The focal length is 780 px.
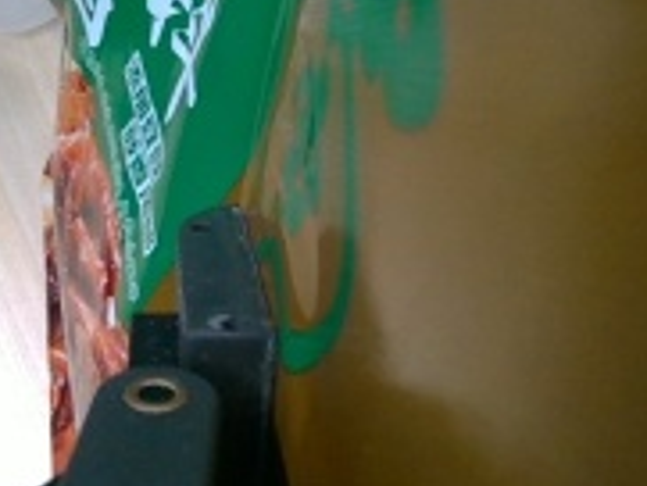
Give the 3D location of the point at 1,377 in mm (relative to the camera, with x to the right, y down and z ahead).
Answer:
(-97, 41, 223)

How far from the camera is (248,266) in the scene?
94 mm

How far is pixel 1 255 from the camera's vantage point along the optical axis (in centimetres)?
24.3

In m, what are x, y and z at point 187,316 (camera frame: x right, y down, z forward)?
(-0.015, 0.008, 0.084)

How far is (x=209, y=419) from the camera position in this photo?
0.069m

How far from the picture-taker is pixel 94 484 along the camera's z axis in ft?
0.197

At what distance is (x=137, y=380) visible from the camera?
0.073 metres

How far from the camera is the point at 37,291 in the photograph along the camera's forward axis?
0.236 m

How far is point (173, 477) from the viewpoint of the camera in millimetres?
62

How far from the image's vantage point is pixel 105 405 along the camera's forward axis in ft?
0.225

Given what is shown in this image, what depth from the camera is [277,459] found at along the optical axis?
84 mm
